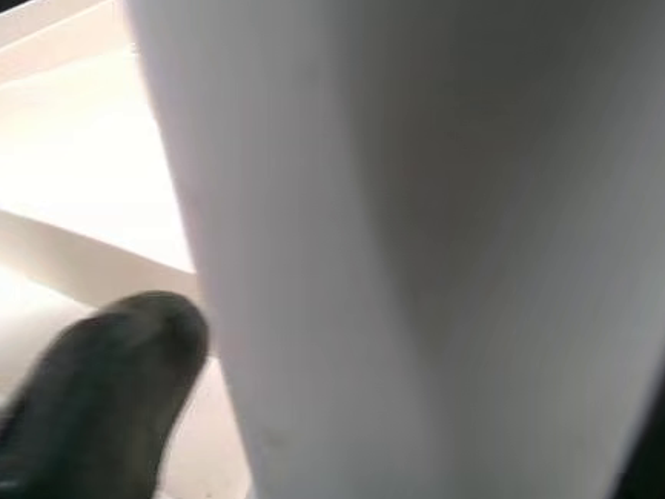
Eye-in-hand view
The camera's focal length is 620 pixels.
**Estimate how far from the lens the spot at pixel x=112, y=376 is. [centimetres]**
6.9 cm

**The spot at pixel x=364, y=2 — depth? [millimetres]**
43 mm

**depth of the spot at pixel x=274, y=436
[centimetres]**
6.4 cm

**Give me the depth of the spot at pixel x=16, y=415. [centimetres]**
6.3 cm

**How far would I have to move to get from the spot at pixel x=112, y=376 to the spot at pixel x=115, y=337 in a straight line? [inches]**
0.3 in

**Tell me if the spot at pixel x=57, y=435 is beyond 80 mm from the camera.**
No

